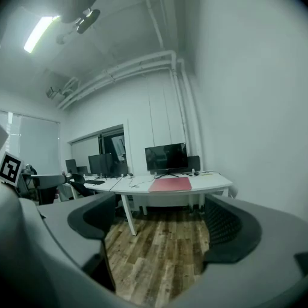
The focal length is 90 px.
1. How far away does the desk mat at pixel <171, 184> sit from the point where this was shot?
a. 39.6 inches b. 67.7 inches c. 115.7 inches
a
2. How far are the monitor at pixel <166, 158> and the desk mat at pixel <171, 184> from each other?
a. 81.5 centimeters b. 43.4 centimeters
b
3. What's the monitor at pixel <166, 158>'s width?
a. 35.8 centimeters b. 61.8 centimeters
a
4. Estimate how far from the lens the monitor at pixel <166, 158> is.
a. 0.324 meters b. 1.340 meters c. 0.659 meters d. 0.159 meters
b
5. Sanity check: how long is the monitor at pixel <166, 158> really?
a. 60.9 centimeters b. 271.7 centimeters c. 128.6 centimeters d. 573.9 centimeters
a
